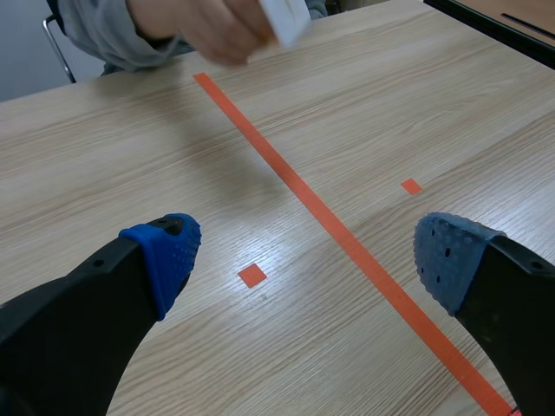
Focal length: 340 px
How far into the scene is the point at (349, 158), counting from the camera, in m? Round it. Somewhere near 0.41 m.
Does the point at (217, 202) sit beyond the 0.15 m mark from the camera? Yes
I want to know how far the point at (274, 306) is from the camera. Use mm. The depth is 300 mm.
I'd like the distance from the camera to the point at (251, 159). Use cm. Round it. Roughly 40 cm.
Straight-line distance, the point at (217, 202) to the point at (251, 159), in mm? Roughly 72 mm.
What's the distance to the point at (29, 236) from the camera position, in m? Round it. Estimated at 0.33 m.
